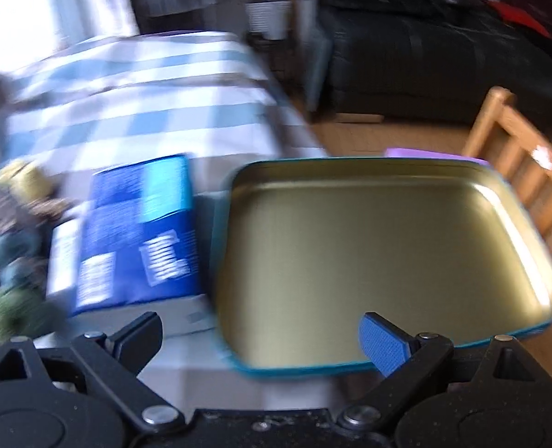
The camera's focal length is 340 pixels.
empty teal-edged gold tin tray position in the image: (383, 251)
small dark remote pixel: Not in view.
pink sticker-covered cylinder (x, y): Pink sticker-covered cylinder not visible.
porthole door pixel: Not in this picture.
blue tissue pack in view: Yes.
